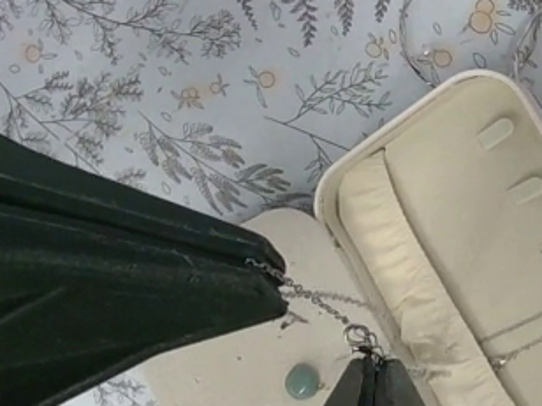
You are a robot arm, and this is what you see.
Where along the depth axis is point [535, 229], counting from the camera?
The camera is 0.268 meters from point [535, 229].

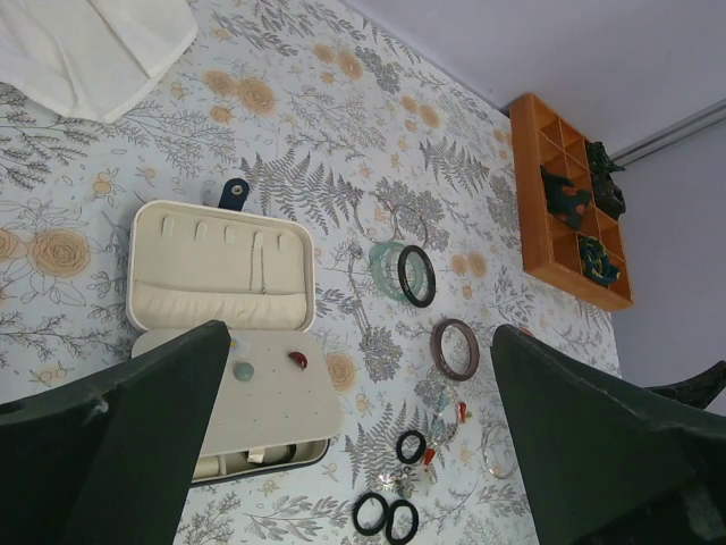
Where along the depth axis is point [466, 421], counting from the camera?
The camera is 0.530 meters from point [466, 421].

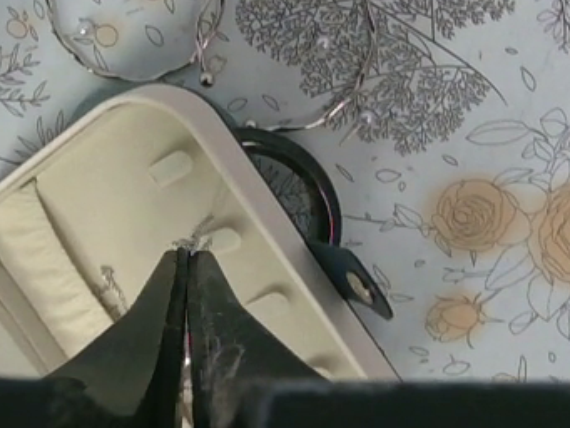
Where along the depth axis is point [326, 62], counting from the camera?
The camera is 0.231 meters from point [326, 62].

